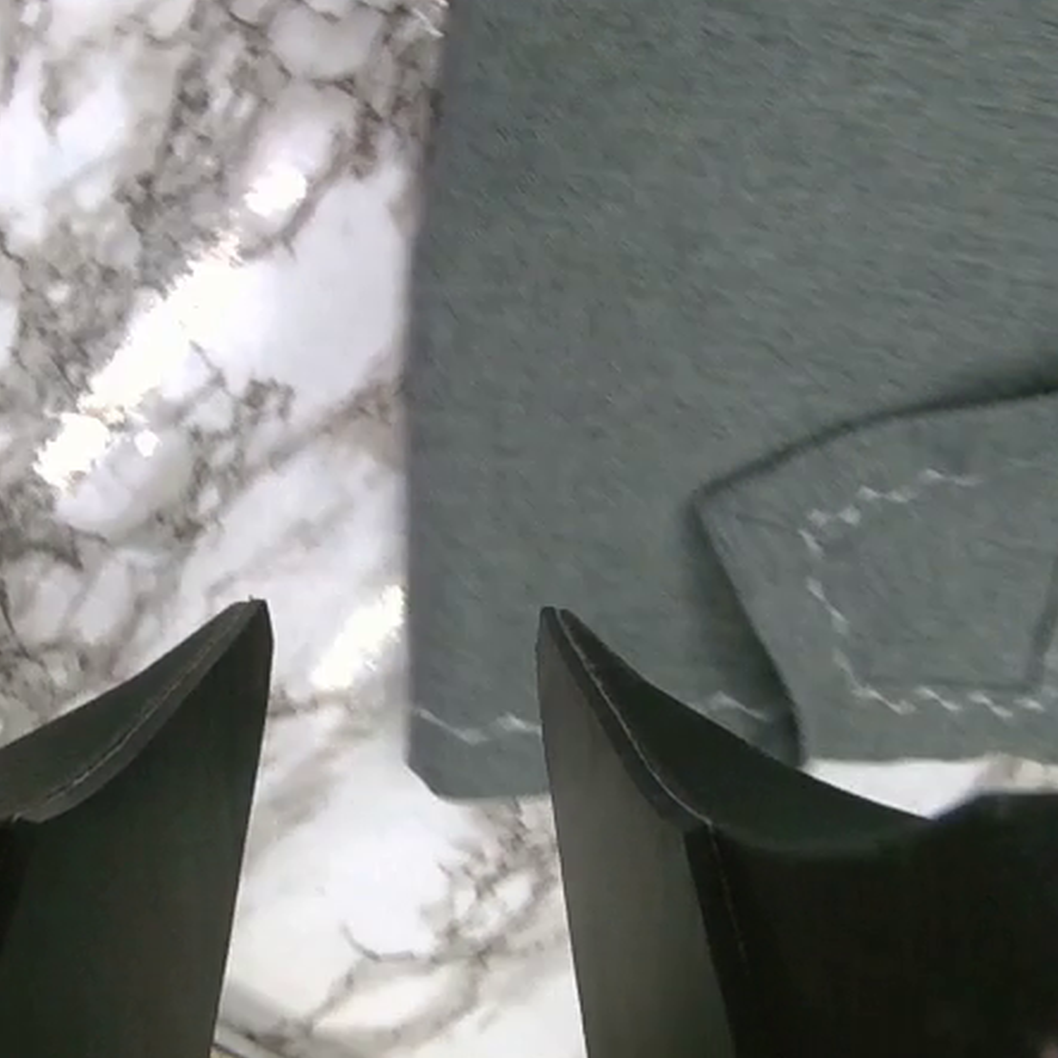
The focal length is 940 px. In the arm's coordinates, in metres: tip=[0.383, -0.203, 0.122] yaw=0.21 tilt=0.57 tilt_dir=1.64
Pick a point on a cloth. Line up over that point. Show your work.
Cloth: pixel (808, 218)
Going straight down, the gripper lands at: (379, 463)
Offset right in the picture: about 0.108 m
Offset up in the picture: about 0.060 m
Picture right, in the arm's axes = (cos(yaw), sin(yaw)) = (cos(0.21), sin(0.21)) = (0.978, 0.208)
Picture up, in the arm's axes = (-sin(yaw), cos(yaw)) = (-0.208, 0.978)
Move = offset right * picture right + offset up * picture up = 0.108 * (0.978, 0.208) + 0.060 * (-0.208, 0.978) = (0.093, 0.081) m
Target = tip + move = (0.383, -0.203) + (0.093, 0.081) = (0.476, -0.122) m
Distance to move = sqrt(0.093^2 + 0.081^2) = 0.123 m
Lined up before moving (within 0.02 m)? 0.123 >= 0.02, so no
